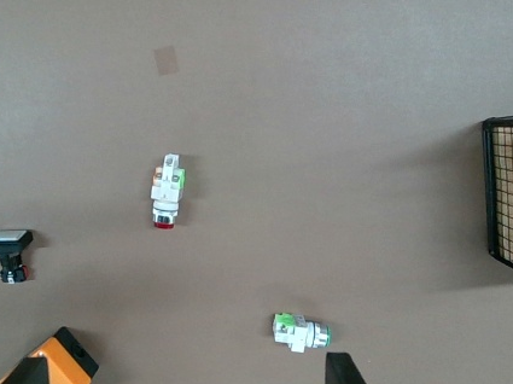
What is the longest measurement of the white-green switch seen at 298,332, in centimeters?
approx. 6.8 cm

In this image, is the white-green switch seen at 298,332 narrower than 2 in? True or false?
true

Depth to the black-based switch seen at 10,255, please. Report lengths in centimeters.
approx. 53.6 cm

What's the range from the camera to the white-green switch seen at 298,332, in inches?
approx. 20.5 in

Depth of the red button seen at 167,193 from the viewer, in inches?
approx. 20.1 in

